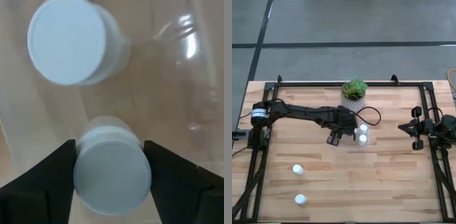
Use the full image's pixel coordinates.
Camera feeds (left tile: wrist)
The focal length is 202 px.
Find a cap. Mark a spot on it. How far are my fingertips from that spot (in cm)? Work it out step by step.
Where the fingertips would meet: pixel (110, 149), depth ≈ 11.0 cm
Cap: pixel (110, 134), depth ≈ 9.2 cm
Ahead = object depth - fingertip depth = 9.2 - 11.0 = -1.8 cm
Right of the fingertips ≈ -0.2 cm
Down from the fingertips ≈ -1.0 cm
Straight-line distance = sqrt(ahead^2 + right^2 + down^2) = sqrt((-1.8)^2 + (-0.2)^2 + (-1.0)^2) = 2.1 cm
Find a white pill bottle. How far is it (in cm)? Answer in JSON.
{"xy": [110, 169], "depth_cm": 8.7}
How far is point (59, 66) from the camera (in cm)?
8.3
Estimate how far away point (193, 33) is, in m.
0.134
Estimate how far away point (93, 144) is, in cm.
8.7
